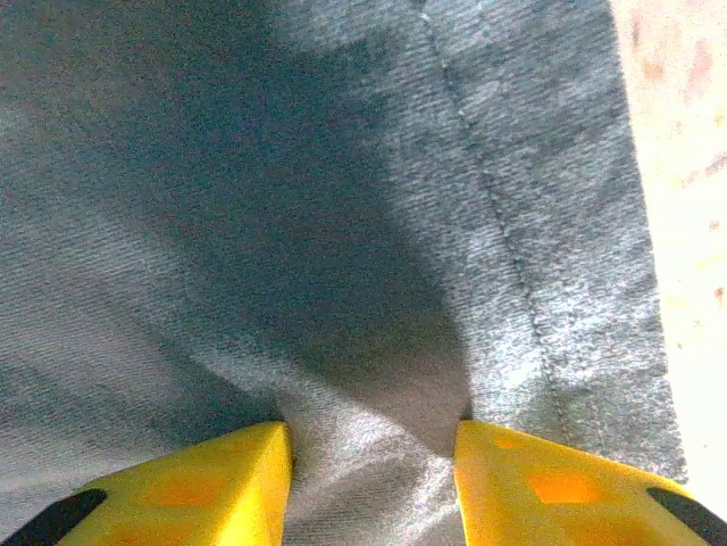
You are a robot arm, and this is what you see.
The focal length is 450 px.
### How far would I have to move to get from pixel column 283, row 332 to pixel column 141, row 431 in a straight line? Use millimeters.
approximately 40 millimetres

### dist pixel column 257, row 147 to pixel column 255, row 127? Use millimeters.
approximately 3 millimetres

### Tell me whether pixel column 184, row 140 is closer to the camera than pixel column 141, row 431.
yes

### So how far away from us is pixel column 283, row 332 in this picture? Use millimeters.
approximately 80 millimetres

